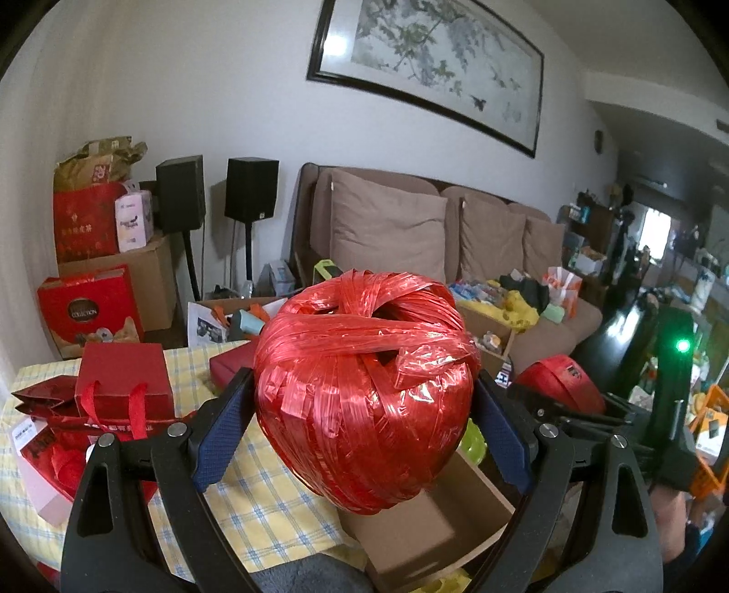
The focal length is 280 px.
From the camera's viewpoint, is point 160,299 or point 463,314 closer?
point 160,299

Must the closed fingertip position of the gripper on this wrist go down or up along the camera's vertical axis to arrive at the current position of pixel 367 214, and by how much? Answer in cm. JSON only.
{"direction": "up", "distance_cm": 31.9}

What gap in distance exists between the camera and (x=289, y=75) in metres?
0.87

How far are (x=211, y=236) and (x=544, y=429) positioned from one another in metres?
1.23

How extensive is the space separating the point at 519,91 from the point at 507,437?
2.17m

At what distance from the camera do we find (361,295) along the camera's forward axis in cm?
10.6

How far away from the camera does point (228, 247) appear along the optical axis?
3.602 ft

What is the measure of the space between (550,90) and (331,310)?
2620 mm

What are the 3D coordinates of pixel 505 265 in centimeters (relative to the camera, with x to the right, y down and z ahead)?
(77.1, -15.2, 136.4)

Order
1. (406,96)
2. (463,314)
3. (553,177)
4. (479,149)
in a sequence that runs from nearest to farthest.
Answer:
(463,314)
(406,96)
(479,149)
(553,177)

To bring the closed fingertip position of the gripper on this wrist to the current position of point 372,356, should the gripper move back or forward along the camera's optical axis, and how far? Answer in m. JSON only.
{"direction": "back", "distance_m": 0.042}

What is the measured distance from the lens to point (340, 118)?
1051mm

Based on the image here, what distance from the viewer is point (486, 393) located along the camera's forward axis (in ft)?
0.29

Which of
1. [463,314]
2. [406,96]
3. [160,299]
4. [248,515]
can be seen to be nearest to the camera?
[248,515]

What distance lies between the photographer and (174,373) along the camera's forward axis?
0.38 meters

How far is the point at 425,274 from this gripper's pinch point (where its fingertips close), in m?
1.01

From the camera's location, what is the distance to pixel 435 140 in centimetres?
127.9

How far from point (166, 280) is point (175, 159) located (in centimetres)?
39.3

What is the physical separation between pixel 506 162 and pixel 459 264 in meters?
0.91

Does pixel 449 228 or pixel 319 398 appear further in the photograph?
pixel 449 228

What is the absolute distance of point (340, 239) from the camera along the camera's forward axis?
3.172 feet

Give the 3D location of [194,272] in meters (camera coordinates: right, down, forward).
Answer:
(-0.611, -0.078, 0.890)

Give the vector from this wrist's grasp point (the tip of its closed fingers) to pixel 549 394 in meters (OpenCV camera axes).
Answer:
(0.135, 0.038, 0.030)

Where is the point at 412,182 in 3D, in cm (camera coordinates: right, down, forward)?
(22.3, -49.7, 117.8)

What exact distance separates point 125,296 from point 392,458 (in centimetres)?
78.8

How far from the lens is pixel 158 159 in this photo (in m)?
0.79

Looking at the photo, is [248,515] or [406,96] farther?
[406,96]
